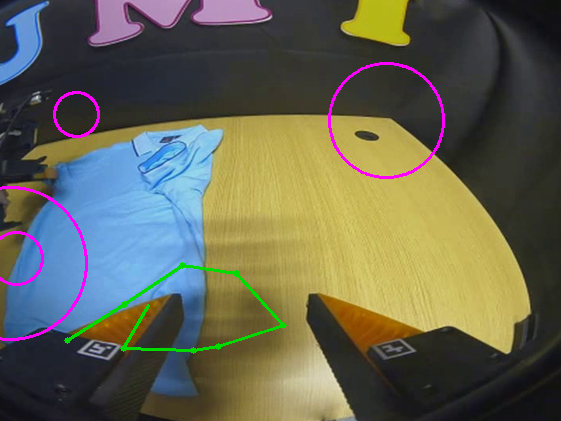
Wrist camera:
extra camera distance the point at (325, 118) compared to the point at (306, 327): 35.3 centimetres.
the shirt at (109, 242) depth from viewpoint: 26.3 centimetres.
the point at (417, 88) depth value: 46.7 centimetres.
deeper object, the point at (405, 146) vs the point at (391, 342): The point at (405, 146).
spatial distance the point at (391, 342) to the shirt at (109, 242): 34.0 centimetres.
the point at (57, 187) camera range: 34.4 centimetres.
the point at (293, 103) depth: 54.7 centimetres.
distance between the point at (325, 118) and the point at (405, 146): 21.9 centimetres.
